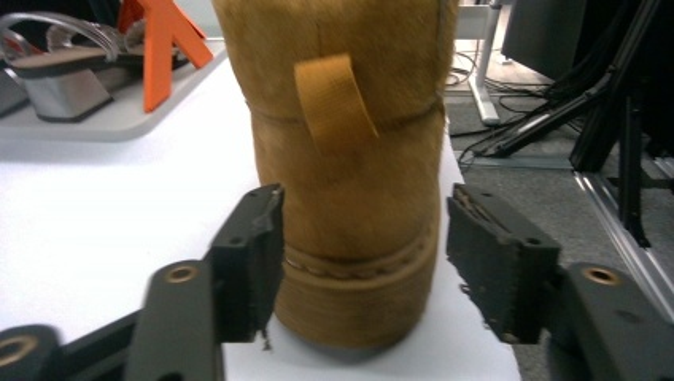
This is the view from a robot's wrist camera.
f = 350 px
Pixel x=487, y=45 has a depth from the camera of 159 cm.
From the viewpoint of this photo, pixel x=247, y=145 is 29 cm away.
The distance from the camera to pixel x=530, y=189 is 115 cm.
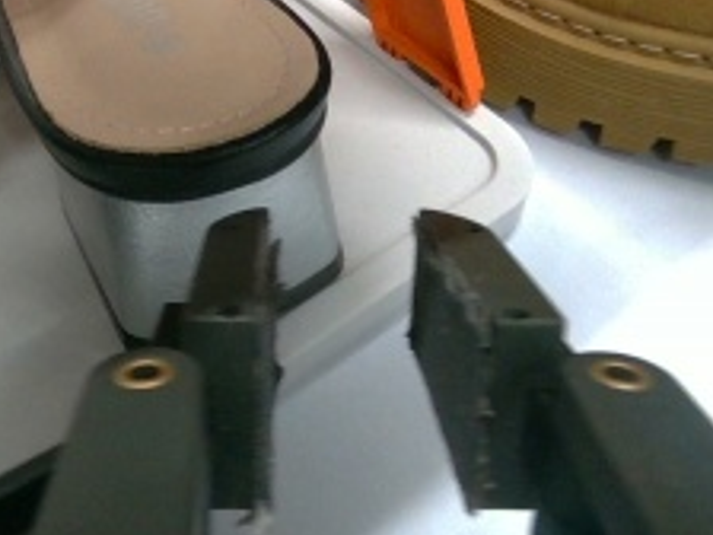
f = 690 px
Pixel x=514, y=4 has a depth from the camera of 19 cm.
From the viewpoint of this photo, pixel x=463, y=262 is 9 cm away.
The distance from the camera to pixel x=685, y=313 is 17 cm.
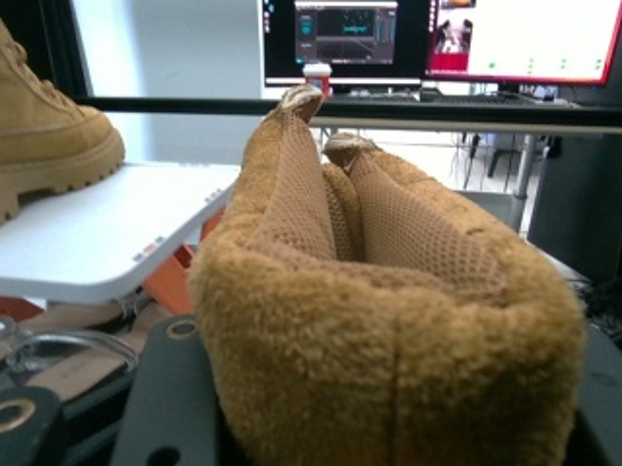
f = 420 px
Pixel x=150, y=105 has a depth from the camera of 114 cm.
From the viewpoint of this photo, pixel x=109, y=309 is 47 cm away.
The distance from the camera to pixel x=148, y=202 is 35 cm.
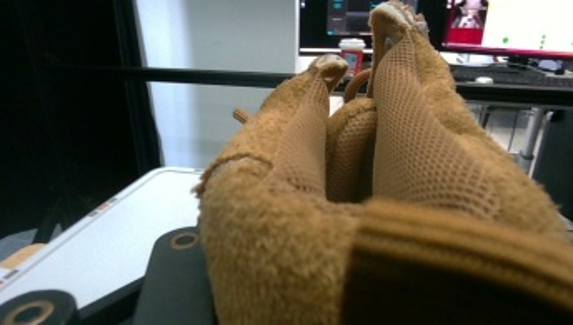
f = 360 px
Pixel x=60, y=242 has a depth from the camera of 31 cm.
From the viewpoint of this photo, pixel x=5, y=89 is 125 cm away.
The distance from the camera to pixel x=49, y=259 is 29 cm.
